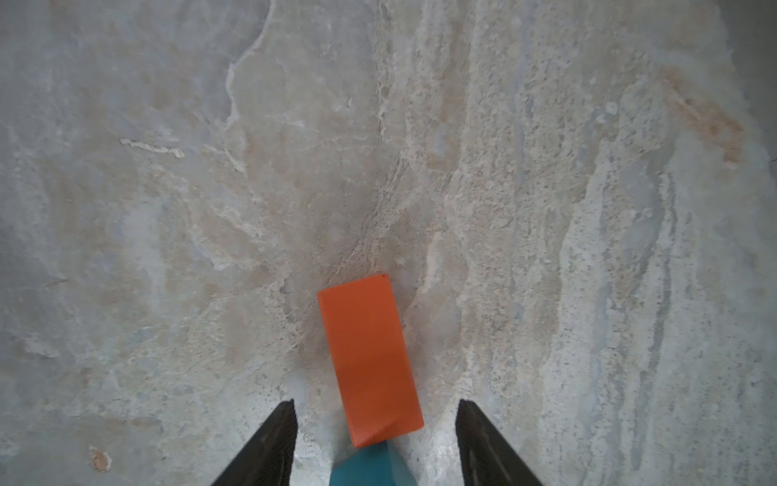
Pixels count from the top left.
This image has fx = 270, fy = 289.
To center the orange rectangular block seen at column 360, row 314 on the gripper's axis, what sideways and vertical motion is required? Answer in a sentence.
Aligning the claw with the orange rectangular block in the gripper frame takes 0.2 inches left and 0.8 inches up.

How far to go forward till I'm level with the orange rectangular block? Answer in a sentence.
Looking down the gripper's axis, the fingertips are behind the orange rectangular block by 1.1 inches.

